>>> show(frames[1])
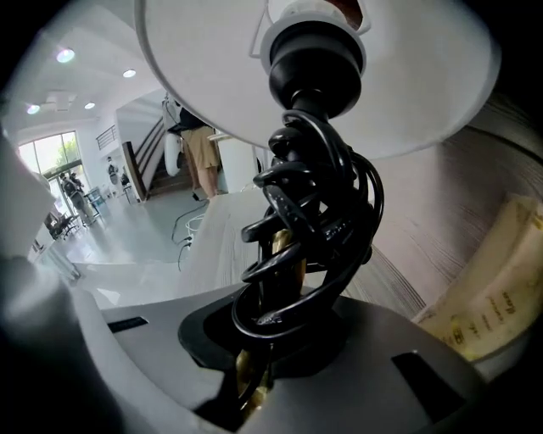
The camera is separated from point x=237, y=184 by 1160 millimetres.
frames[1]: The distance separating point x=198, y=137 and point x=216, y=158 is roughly 289 millimetres.
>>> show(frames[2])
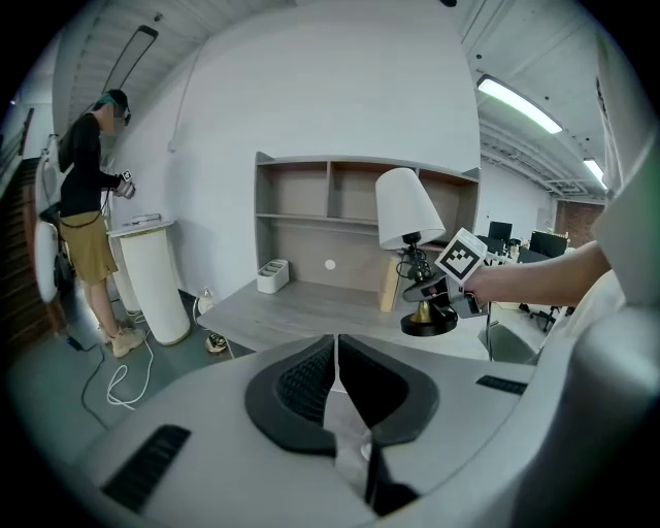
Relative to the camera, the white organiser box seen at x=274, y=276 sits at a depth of 659 millimetres.
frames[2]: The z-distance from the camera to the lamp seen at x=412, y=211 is 289 millimetres.
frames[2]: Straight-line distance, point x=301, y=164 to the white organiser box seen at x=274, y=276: 481 millimetres.
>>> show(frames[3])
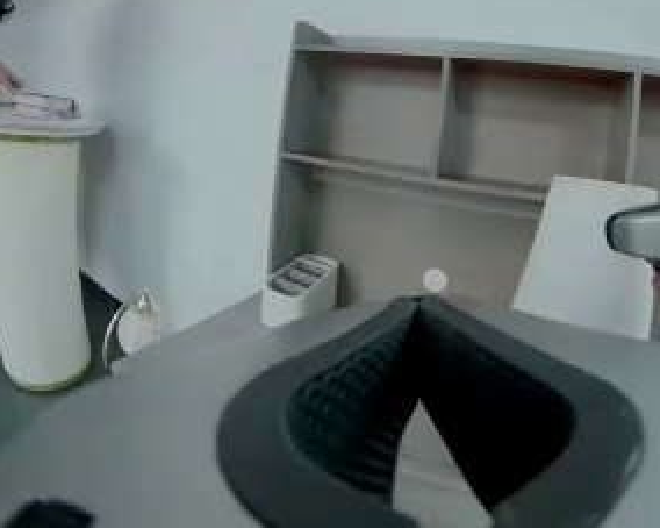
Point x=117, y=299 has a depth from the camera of 1394 millimetres.
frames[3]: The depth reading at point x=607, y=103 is 466 millimetres.
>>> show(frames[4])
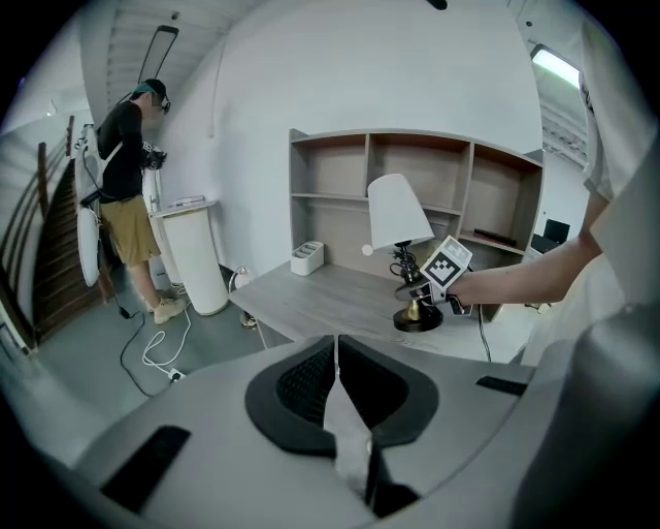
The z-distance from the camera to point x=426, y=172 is 469 millimetres.
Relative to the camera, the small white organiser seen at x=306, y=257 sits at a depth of 663 millimetres.
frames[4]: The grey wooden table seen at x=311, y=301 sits 536 millimetres from the camera.
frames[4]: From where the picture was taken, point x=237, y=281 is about 809 millimetres away.
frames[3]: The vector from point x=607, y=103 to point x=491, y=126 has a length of 232 millimetres.
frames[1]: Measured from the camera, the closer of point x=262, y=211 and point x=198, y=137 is point x=262, y=211.
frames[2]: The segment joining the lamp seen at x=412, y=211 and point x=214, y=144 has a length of 1141 millimetres.
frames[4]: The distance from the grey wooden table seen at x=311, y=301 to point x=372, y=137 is 594 millimetres.
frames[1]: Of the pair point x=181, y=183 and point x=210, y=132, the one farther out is point x=181, y=183.
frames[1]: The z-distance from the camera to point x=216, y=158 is 1260 millimetres.
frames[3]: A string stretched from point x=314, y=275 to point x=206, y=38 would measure 733 millimetres.
